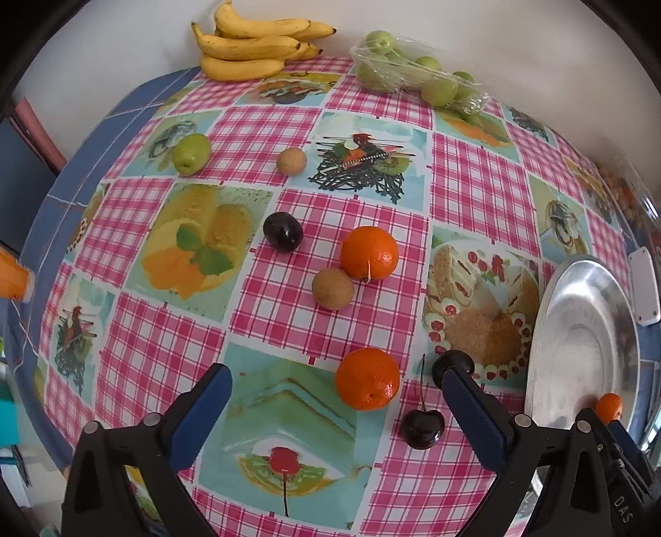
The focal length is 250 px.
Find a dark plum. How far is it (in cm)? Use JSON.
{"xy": [283, 231], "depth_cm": 15.8}
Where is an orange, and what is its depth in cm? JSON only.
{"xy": [368, 379], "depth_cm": 12.4}
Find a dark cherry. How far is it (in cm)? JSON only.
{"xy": [422, 428], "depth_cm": 12.5}
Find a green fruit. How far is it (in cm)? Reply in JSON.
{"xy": [191, 154], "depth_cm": 17.6}
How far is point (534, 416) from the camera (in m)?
0.14
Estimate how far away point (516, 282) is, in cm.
17.1
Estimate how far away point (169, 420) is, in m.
0.06
